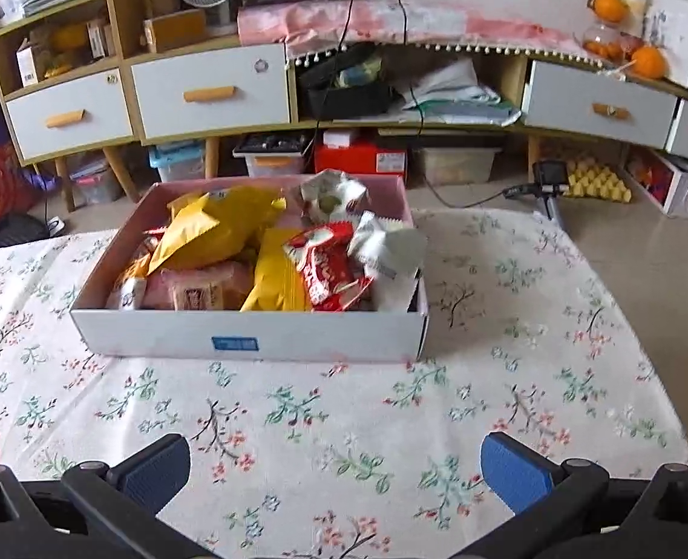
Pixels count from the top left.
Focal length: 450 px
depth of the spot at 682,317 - 80 centimeters
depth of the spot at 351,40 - 88 centimeters
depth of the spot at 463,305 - 34 centimeters
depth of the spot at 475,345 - 31 centimeters
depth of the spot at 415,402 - 27 centimeters
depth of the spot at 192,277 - 30 centimeters
